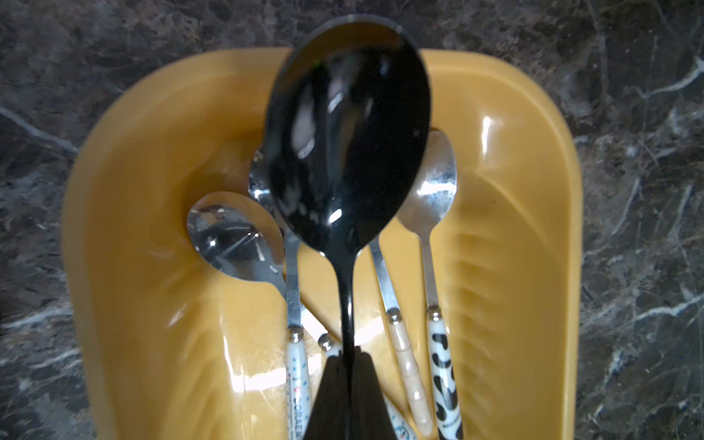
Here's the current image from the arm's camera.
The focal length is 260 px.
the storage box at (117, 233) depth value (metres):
0.07
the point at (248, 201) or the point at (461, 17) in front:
point at (248, 201)
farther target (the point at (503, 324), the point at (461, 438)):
point at (461, 438)
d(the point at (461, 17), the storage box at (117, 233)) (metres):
0.19
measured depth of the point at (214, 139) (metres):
0.10
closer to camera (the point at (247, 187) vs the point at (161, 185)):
point at (161, 185)
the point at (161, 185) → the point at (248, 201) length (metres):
0.04
